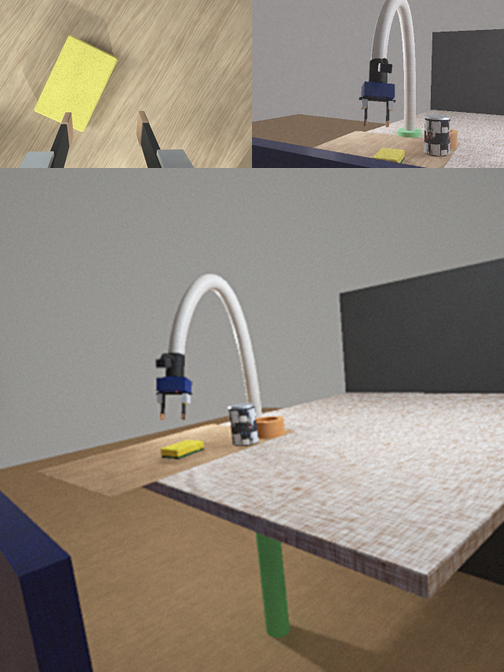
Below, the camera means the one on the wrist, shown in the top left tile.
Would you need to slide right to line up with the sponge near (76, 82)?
no
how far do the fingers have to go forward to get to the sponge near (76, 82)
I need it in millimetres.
71 mm along the approach axis.
